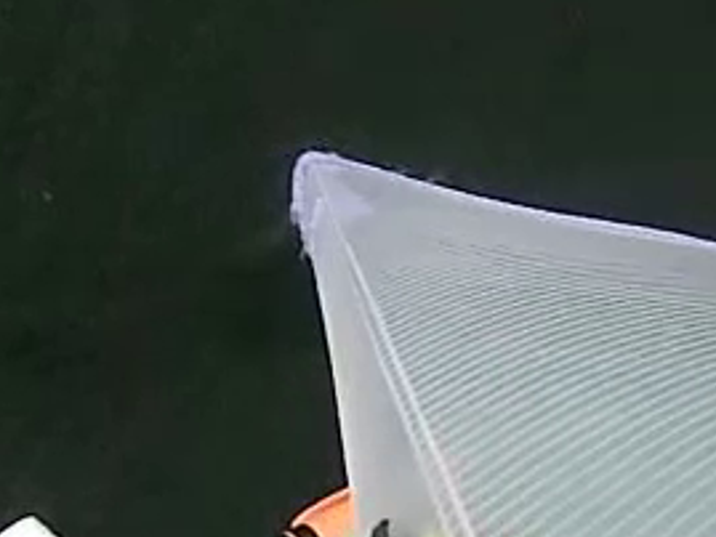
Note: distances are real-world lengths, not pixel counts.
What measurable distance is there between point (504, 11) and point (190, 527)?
178mm

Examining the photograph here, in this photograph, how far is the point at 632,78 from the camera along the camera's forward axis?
14.24 inches

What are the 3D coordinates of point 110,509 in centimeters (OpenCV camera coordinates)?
(-5.6, 5.5, 28.4)

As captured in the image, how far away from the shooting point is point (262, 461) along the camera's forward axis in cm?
29.4

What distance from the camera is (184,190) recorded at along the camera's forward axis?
323 millimetres

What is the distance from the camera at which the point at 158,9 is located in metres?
0.345

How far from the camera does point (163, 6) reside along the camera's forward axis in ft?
1.133

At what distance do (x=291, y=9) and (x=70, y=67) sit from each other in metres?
0.063

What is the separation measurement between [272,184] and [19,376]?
80 mm

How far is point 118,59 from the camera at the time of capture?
13.23 inches

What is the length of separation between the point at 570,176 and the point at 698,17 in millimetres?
78

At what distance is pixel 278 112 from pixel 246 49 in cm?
2.1

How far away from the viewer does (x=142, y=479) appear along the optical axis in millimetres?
288

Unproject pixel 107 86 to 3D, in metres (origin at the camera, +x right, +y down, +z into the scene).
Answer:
(-0.064, -0.047, 0.332)

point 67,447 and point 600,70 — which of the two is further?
point 600,70

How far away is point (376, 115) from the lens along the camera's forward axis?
0.342 metres

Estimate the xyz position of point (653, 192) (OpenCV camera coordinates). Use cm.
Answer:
(8.5, -2.2, 34.6)

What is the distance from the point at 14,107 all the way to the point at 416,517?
8.63 inches

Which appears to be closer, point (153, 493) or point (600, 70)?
point (153, 493)

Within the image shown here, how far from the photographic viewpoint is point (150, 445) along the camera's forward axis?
29.2 cm
